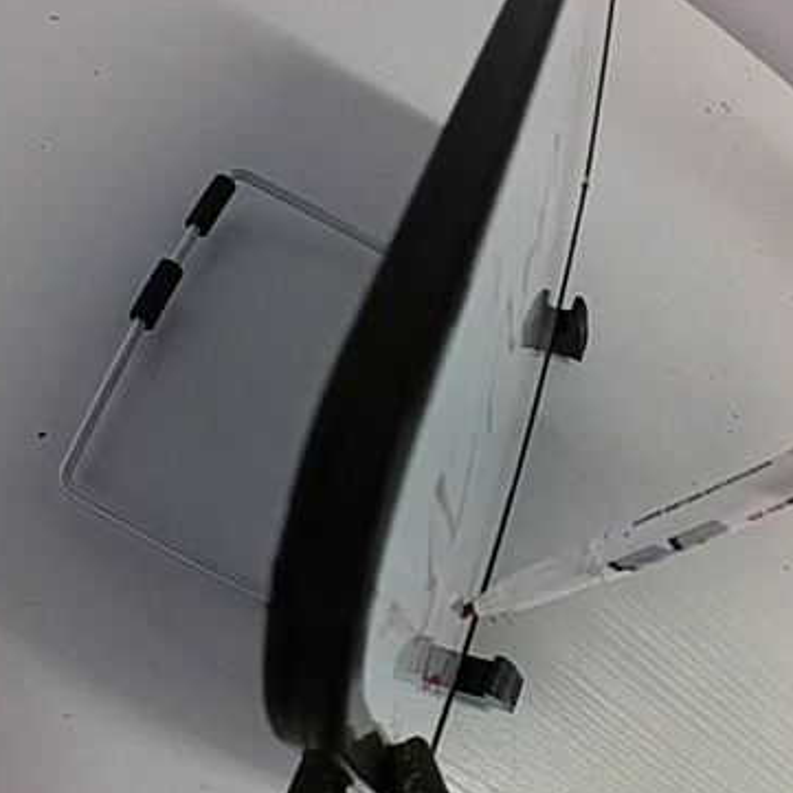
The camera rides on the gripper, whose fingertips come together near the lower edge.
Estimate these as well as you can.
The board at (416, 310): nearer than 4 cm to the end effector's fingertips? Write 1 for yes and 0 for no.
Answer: 0
